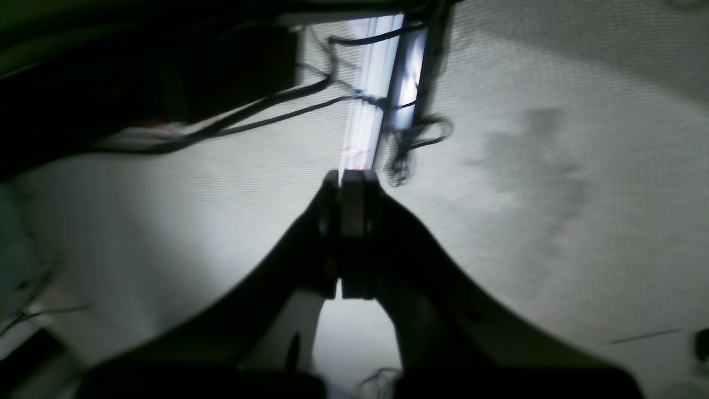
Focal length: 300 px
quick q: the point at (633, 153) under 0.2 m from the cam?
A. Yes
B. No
A

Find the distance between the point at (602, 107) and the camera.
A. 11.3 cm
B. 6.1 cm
A

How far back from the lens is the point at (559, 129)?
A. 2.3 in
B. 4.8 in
B

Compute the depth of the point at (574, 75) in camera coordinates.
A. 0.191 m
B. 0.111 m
B

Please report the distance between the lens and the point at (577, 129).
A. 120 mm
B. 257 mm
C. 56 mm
A

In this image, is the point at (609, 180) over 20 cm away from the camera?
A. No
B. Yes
A

